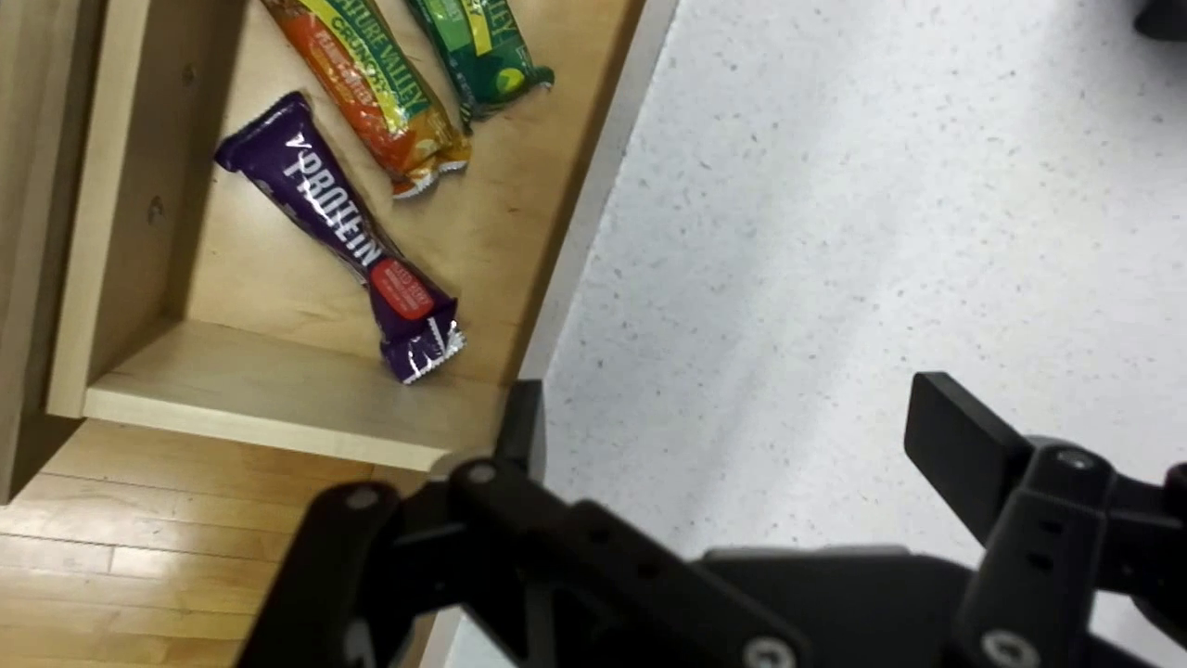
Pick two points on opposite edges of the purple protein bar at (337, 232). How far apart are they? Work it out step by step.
True size ~ 14.6 cm
Opposite edges: (254, 120), (437, 366)
Apparent size = sqrt((437 - 254)**2 + (366 - 120)**2) = 307 px
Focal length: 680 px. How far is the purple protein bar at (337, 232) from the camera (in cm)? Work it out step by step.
Depth = focal length * true size / apparent size = 680 * 14.6 / 307 = 32.3 cm
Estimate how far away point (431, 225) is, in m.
0.364
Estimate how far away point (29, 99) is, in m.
0.212
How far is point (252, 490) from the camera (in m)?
1.130
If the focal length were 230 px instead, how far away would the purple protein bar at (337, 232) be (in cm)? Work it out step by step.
Depth = focal length * true size / apparent size = 230 * 14.6 / 307 = 10.9 cm
